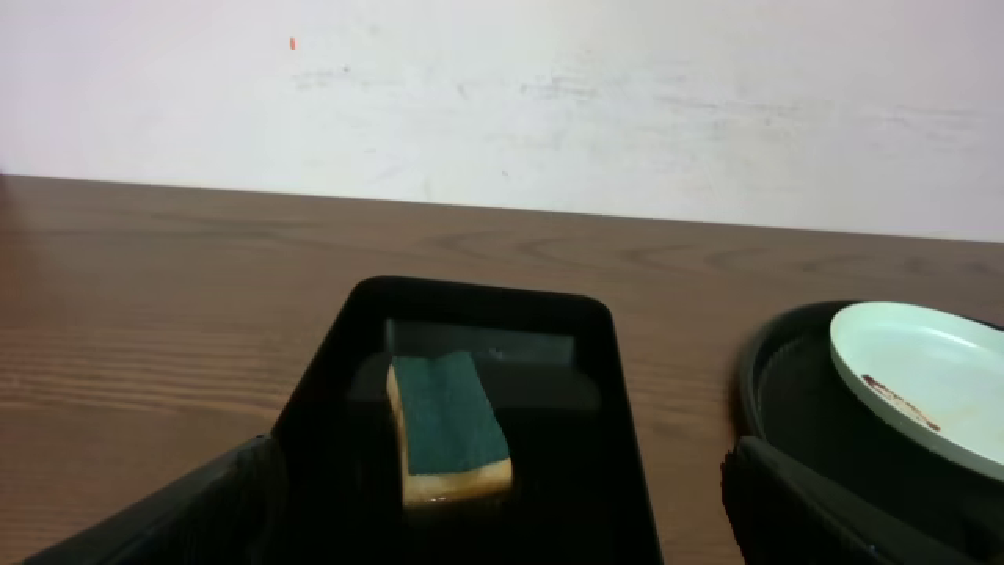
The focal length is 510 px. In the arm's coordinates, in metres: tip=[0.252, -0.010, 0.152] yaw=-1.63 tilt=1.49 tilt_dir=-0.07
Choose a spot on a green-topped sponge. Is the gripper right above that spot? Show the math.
Green-topped sponge: at (451, 440)
Where the gripper would land: below the image
Error right in the image ≈ -0.016 m
Error up in the image ≈ 0.123 m
Image right, in the arm's axes = (cos(yaw), sin(yaw)) = (cos(-1.63), sin(-1.63)) = (-0.059, -0.998)
Image up, in the arm's axes = (-sin(yaw), cos(yaw)) = (0.998, -0.059)
Move = error right * image right + error up * image up = -0.016 * (-0.059, -0.998) + 0.123 * (0.998, -0.059) = (0.124, 0.009) m
Goal = tip + move = (0.252, -0.010) + (0.124, 0.009) = (0.376, -0.001) m
Length of the move = sqrt(0.124^2 + 0.009^2) = 0.124 m
Lined up (within 0.02 m)? 0.124 >= 0.02, so no
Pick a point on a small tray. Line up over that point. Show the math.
Small tray: at (573, 517)
Where the gripper would land: below the image
Error right in the image ≈ 0.051 m
Error up in the image ≈ 0.102 m
Image right, in the arm's axes = (cos(yaw), sin(yaw)) = (cos(-1.63), sin(-1.63)) = (-0.059, -0.998)
Image up, in the arm's axes = (-sin(yaw), cos(yaw)) = (0.998, -0.059)
Move = error right * image right + error up * image up = 0.051 * (-0.059, -0.998) + 0.102 * (0.998, -0.059) = (0.099, -0.057) m
Goal = tip + move = (0.252, -0.010) + (0.099, -0.057) = (0.351, -0.067) m
Length of the move = sqrt(0.099^2 + (-0.057)^2) = 0.114 m
Lined up before moving (within 0.02 m)? 0.114 >= 0.02, so no
